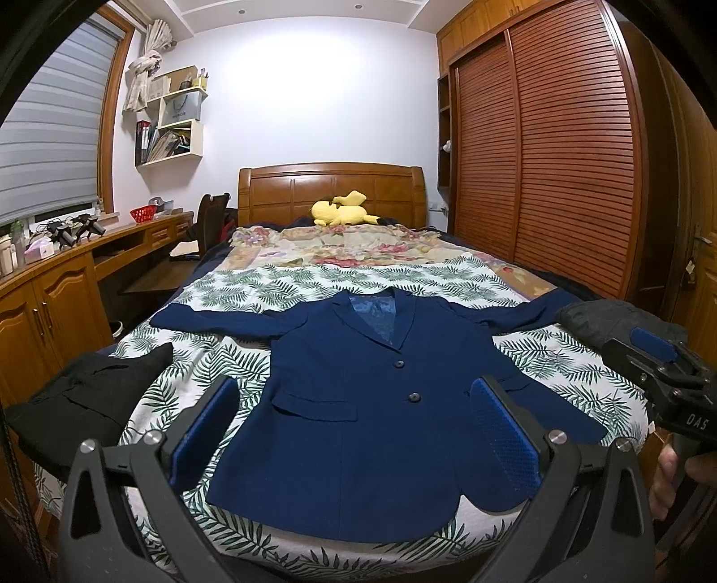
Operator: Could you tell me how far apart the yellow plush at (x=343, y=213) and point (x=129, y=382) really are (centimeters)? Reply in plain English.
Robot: Measured point to point, the yellow plush at (x=343, y=213) and point (x=129, y=382) are 169.6 centimeters apart.
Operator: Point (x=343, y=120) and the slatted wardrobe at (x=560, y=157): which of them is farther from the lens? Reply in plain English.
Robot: Measured from the camera, the farther of point (x=343, y=120) and the slatted wardrobe at (x=560, y=157) is point (x=343, y=120).
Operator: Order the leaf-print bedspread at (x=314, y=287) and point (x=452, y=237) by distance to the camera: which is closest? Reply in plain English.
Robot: Out of the leaf-print bedspread at (x=314, y=287) and point (x=452, y=237), closest to the camera is the leaf-print bedspread at (x=314, y=287).
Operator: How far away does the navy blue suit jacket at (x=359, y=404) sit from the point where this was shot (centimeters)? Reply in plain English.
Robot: The navy blue suit jacket at (x=359, y=404) lies at roughly 40.1 centimeters from the camera.
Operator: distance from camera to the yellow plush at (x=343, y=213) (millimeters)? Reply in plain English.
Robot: From the lens, the yellow plush at (x=343, y=213) is about 1836 millimeters away.
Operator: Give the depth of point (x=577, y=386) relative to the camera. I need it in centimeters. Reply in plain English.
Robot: Measured from the camera, point (x=577, y=386) is 38.4 centimeters away.
